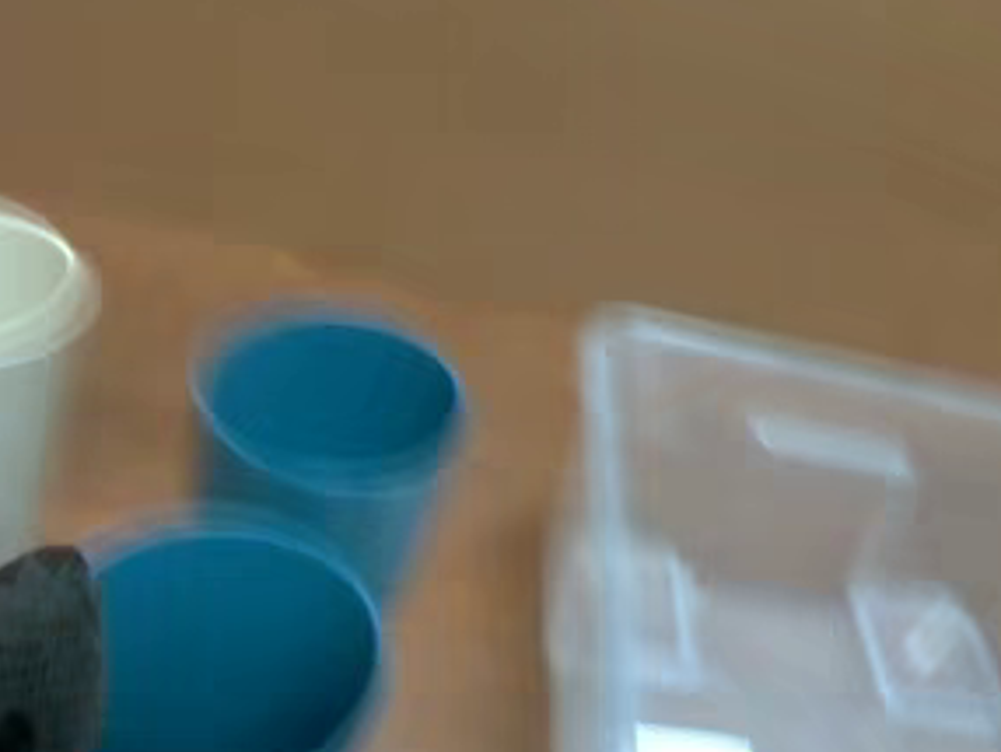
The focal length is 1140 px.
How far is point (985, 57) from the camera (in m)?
0.707
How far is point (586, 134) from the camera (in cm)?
71.3
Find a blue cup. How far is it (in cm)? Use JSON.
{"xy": [330, 400], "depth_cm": 43.3}
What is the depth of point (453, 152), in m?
0.712
